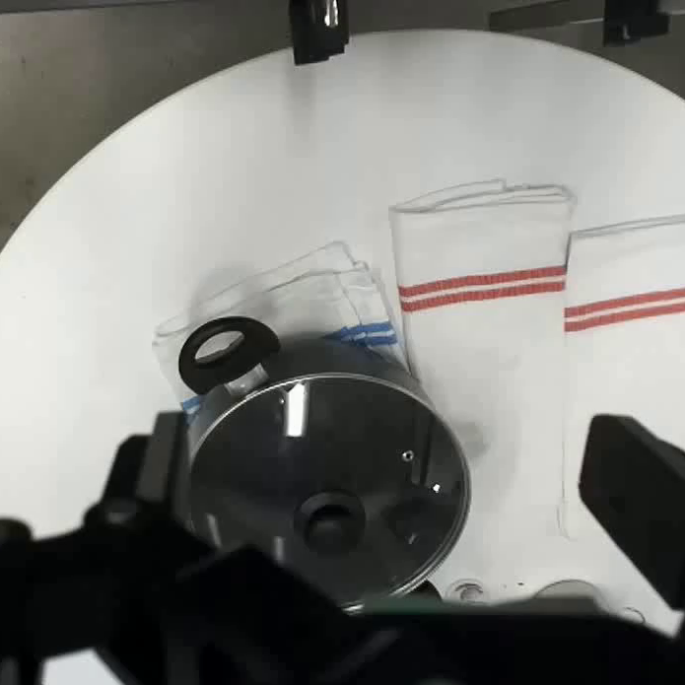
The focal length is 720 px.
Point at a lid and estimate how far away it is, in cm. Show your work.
Position in the image: (327, 469)
Endpoints: (216, 421), (455, 535)
Size in pixels = sqrt((455 - 216)**2 + (535 - 421)**2) = 265 px
Real size ~ 23.3 cm
Distance = focal length * real size / size in pixels = 720 * 23.3 / 265 = 63.3 cm
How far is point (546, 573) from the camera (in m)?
0.811
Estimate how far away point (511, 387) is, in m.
0.708
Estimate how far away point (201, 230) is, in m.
0.649
